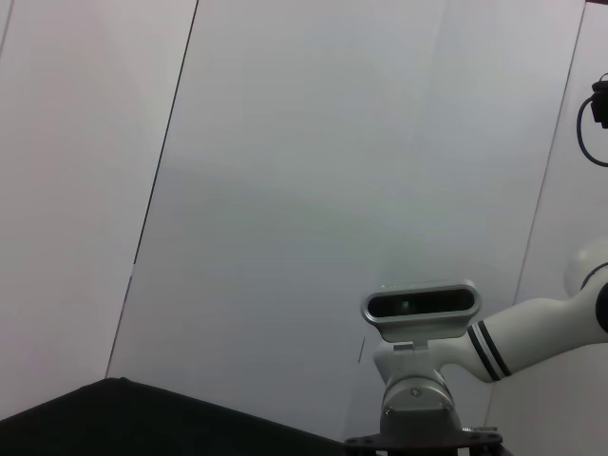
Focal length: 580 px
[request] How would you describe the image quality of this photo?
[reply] The image is slightly soft and hazy, with muted colours.
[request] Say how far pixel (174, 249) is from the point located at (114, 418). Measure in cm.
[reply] 25.5 cm
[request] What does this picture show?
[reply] A light-coloured robot arm with a silver camera-like device mounted on it reaches in from the right, in front of pale wall panels and above a black surface.
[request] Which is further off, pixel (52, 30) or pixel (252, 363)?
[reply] pixel (252, 363)
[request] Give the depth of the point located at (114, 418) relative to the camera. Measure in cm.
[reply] 78.5 cm
